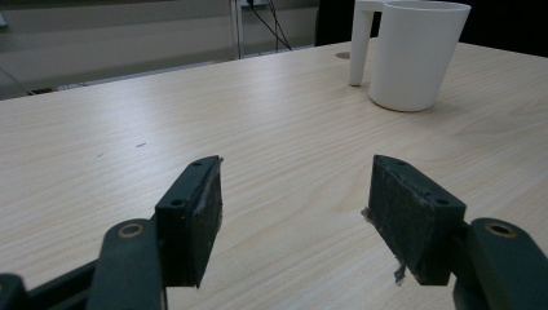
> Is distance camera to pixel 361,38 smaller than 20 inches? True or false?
true
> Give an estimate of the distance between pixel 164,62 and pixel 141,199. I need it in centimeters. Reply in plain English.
As the crow flies, pixel 164,62 to pixel 141,199 is 139.8 centimeters.
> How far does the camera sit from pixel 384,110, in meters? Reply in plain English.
The depth of pixel 384,110 is 0.299 meters.
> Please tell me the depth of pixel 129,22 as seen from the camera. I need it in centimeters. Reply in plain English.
Seen from the camera, pixel 129,22 lies at a depth of 124.4 centimeters.
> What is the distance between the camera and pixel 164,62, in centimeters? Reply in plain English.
The distance between the lens and pixel 164,62 is 140.8 centimeters.
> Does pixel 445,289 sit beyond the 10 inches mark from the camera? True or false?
false
